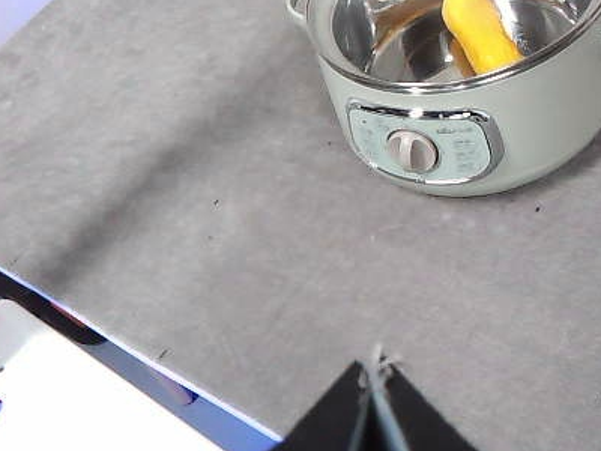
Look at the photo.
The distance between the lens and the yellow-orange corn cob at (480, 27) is five hundred thirty-five millimetres.
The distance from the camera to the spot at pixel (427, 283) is five hundred eighteen millimetres.
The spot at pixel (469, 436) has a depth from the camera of four hundred thirty-eight millimetres.
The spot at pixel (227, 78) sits seven hundred fifty millimetres from the camera.
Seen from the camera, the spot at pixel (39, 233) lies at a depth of seven hundred millimetres.
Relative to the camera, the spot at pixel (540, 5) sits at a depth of five hundred fifty-two millimetres.
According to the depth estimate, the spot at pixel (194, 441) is five hundred thirteen millimetres from the camera.
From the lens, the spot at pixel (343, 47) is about five hundred fifty-three millimetres away.
